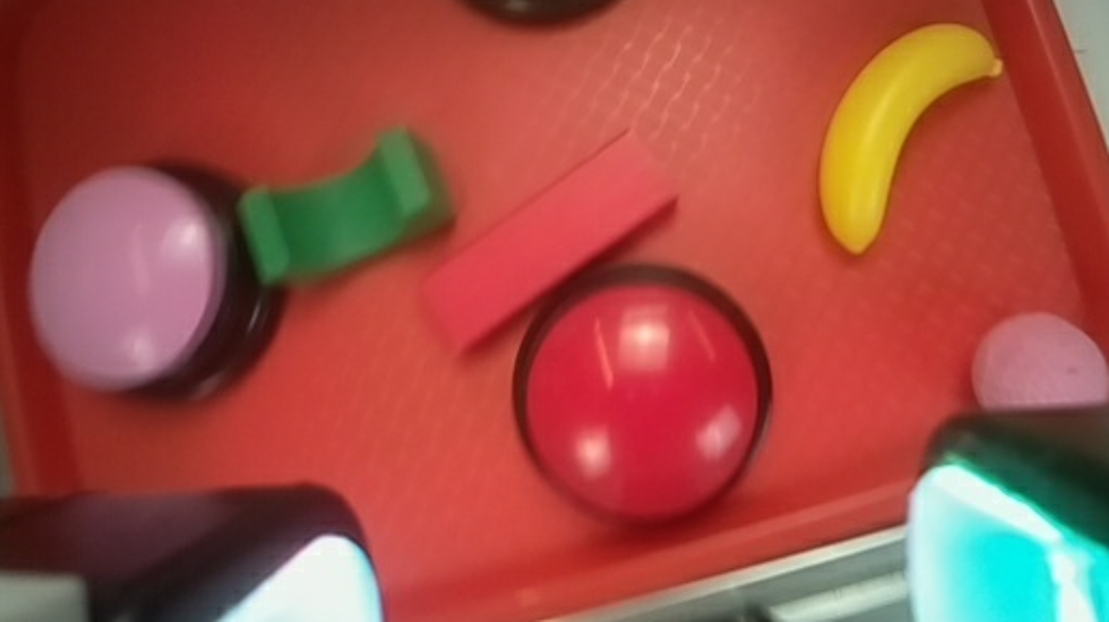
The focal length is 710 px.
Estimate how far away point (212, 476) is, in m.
0.256
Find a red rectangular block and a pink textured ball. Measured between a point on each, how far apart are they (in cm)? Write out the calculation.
Red rectangular block: pixel (550, 244), depth ≈ 24.8 cm
Pink textured ball: pixel (1041, 362), depth ≈ 22.5 cm
Difference across the image ≈ 16.6 cm
Depth difference = 24.8 - 22.5 = 2.3 cm
Straight-line distance = sqrt(difference across the image^2 + depth difference^2) = sqrt(16.6^2 + 2.3^2) = 16.8 cm
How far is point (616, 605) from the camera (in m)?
0.243
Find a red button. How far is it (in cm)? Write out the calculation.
Location: (640, 390)
Edges: (552, 483), (733, 302)
Size in the image = sqrt((733 - 552)^2 + (483 - 302)^2) = 256 px
True size ≈ 8.4 cm
Distance from the camera = focal length * true size / size in the image = 710 * 8.4 / 256 = 23.3 cm
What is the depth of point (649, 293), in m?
0.232
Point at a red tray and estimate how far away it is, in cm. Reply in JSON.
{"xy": [255, 26], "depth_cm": 27.0}
